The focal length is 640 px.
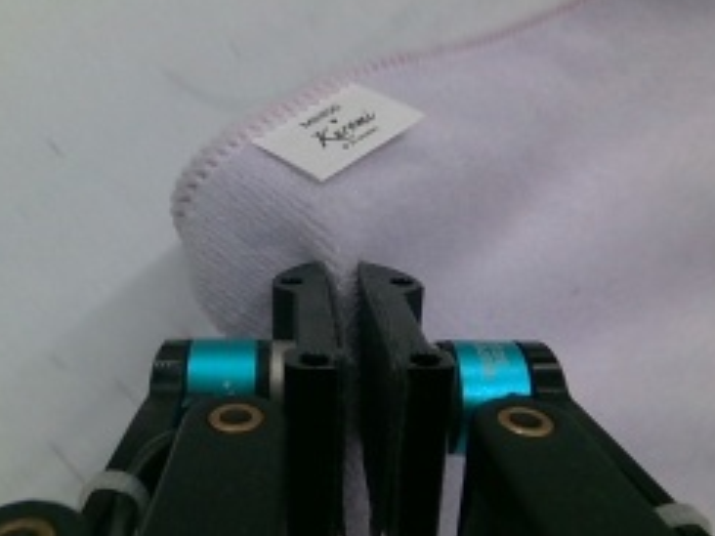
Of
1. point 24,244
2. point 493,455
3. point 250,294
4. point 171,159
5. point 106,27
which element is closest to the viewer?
point 493,455

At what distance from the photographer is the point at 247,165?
0.432ft

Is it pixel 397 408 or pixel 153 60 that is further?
pixel 153 60

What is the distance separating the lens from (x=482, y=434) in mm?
72

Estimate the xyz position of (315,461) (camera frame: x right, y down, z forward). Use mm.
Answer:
(-6, 25, 81)

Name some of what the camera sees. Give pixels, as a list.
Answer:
- small white label [338, 130]

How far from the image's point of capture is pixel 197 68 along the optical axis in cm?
19.6

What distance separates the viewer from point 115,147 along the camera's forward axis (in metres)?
0.176

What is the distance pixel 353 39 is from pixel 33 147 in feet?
0.348

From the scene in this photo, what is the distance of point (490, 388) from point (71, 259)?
117 millimetres

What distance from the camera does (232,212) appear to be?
131 mm

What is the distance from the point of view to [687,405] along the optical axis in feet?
0.502

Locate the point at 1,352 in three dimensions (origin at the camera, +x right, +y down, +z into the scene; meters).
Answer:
(-0.084, 0.020, 0.141)

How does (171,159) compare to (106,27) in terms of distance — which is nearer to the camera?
(171,159)

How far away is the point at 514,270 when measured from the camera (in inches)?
6.66

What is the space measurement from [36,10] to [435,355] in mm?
190

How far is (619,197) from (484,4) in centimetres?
8.8

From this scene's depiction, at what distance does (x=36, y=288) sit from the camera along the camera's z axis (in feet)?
0.494
